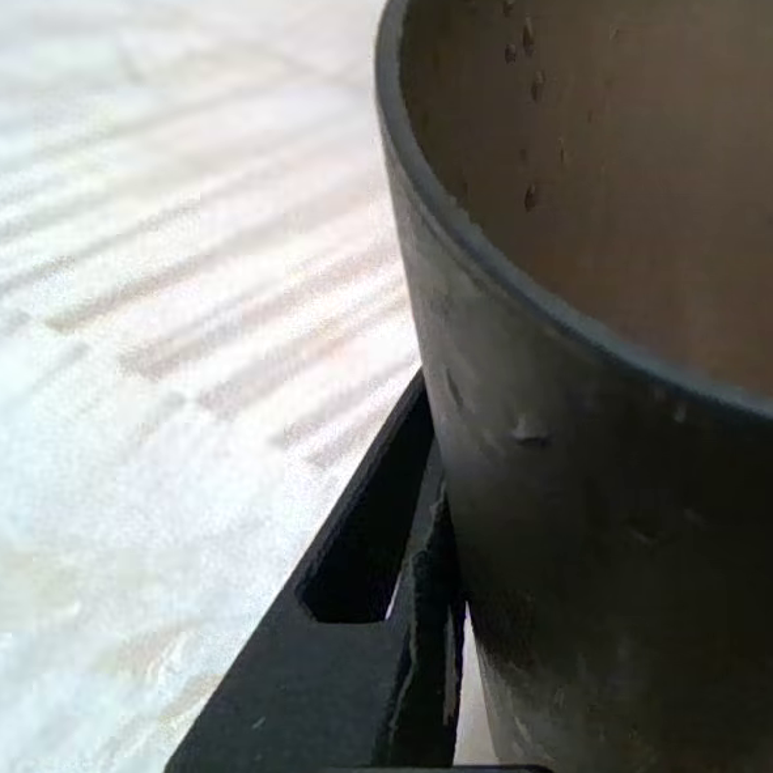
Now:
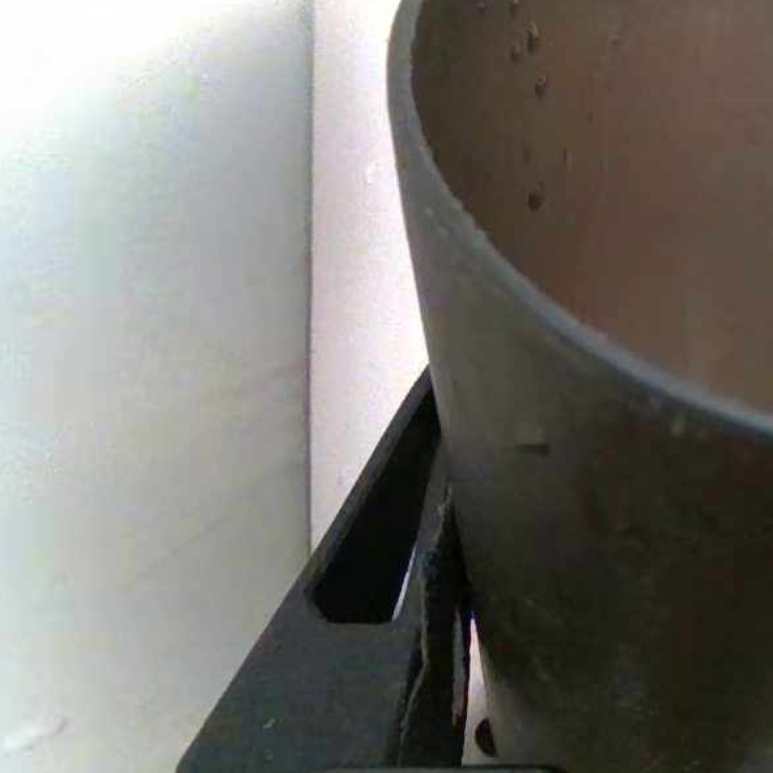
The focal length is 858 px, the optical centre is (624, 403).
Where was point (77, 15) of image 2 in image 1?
out of view
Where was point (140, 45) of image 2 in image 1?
out of view
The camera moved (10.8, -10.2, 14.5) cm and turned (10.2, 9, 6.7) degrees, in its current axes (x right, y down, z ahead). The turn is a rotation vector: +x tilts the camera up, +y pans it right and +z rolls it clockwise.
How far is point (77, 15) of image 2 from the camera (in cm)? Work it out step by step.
In image 1: out of view, so can't triangulate
Depth by eye ≈ 7.5 cm
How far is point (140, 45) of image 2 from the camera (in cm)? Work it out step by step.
In image 1: out of view, so can't triangulate
Depth by eye ≈ 7.9 cm
